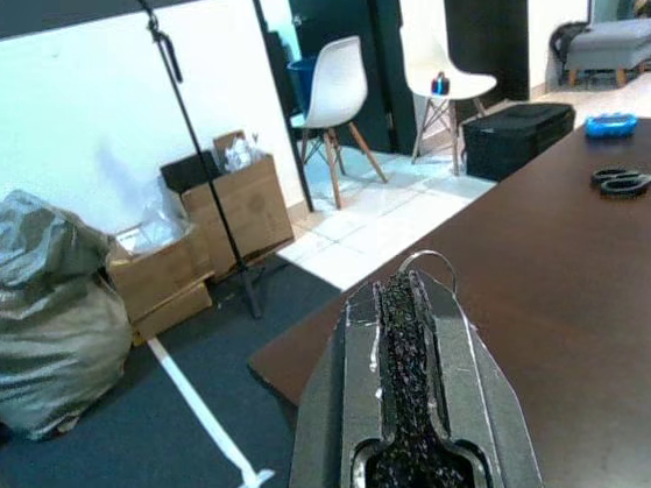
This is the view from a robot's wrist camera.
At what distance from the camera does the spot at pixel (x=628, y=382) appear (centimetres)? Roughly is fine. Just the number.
31
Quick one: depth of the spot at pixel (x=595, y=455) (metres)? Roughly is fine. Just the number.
0.28
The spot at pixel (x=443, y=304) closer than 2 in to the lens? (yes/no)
No.
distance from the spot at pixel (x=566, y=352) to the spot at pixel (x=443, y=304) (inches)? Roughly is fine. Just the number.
12
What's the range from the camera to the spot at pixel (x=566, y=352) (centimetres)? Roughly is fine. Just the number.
35
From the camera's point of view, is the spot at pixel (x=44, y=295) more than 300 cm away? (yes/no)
No.
